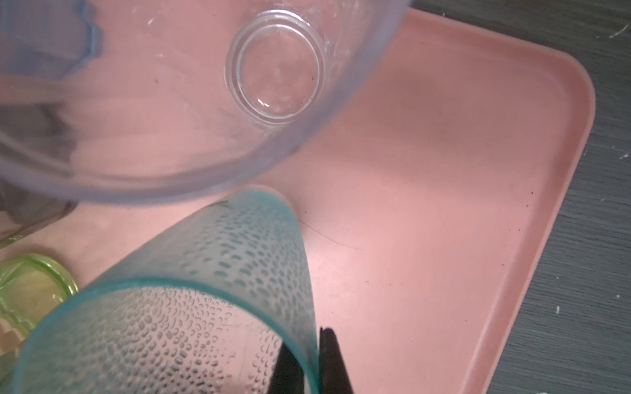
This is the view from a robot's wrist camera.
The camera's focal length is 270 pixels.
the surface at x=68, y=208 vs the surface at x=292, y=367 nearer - the surface at x=292, y=367
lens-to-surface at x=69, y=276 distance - 20 centimetres
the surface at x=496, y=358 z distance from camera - 19 centimetres
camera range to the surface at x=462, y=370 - 21 centimetres
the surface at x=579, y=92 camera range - 15 centimetres
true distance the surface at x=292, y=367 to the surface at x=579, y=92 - 21 centimetres
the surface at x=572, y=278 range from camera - 19 centimetres
